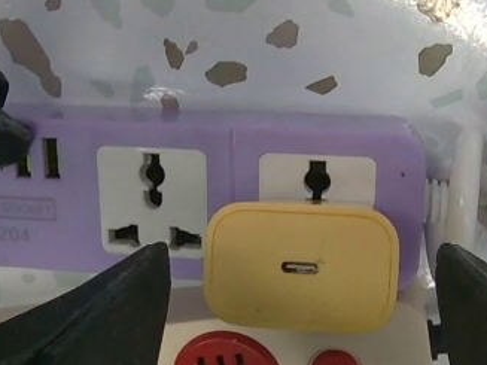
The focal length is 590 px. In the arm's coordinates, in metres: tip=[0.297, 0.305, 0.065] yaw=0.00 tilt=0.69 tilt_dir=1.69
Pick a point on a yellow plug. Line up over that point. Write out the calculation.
Yellow plug: pixel (289, 267)
Where the gripper would land: (301, 258)
Offset right in the picture ≈ -0.001 m
Offset up in the picture ≈ 0.005 m
Picture right, in the arm's axes = (cos(yaw), sin(yaw)) = (cos(0.00), sin(0.00)) = (1.000, 0.000)
Picture up, in the arm's axes = (-sin(yaw), cos(yaw)) = (0.000, 1.000)
Move = offset right × picture right + offset up × picture up = -0.001 × (1.000, 0.000) + 0.005 × (0.000, 1.000) = (-0.001, 0.005) m
New position = tip + move = (0.297, 0.305) + (-0.001, 0.005) = (0.296, 0.310) m
Length of the move = √((-0.001)² + 0.005²) = 0.005 m
Already lined up (within 0.02 m)? 0.005 < 0.02, so yes
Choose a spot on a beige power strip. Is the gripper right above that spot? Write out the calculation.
Beige power strip: pixel (386, 364)
Where the gripper would land: (301, 258)
Offset right in the picture ≈ 0.023 m
Offset up in the picture ≈ -0.043 m
Picture right, in the arm's axes = (cos(yaw), sin(yaw)) = (cos(0.00), sin(0.00)) = (1.000, 0.000)
Picture up, in the arm's axes = (-sin(yaw), cos(yaw)) = (0.000, 1.000)
Move = offset right × picture right + offset up × picture up = 0.023 × (1.000, 0.000) + (-0.043) × (0.000, 1.000) = (0.023, -0.043) m
New position = tip + move = (0.297, 0.305) + (0.023, -0.043) = (0.320, 0.262) m
Length of the move = √(0.023² + (-0.043)²) = 0.049 m
Lined up (within 0.02 m)? 0.049 ≥ 0.02, so no
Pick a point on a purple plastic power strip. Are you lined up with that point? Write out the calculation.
Purple plastic power strip: pixel (2, 219)
Where the gripper would land: (301, 258)
Offset right in the picture ≈ -0.098 m
Offset up in the picture ≈ 0.002 m
Picture right, in the arm's axes = (cos(yaw), sin(yaw)) = (cos(0.00), sin(0.00)) = (1.000, 0.000)
Picture up, in the arm's axes = (-sin(yaw), cos(yaw)) = (0.000, 1.000)
Move = offset right × picture right + offset up × picture up = -0.098 × (1.000, 0.000) + 0.002 × (0.000, 1.000) = (-0.098, 0.002) m
New position = tip + move = (0.297, 0.305) + (-0.098, 0.002) = (0.199, 0.307) m
Length of the move = √((-0.098)² + 0.002²) = 0.098 m
Lined up (within 0.02 m)? 0.098 ≥ 0.02, so no
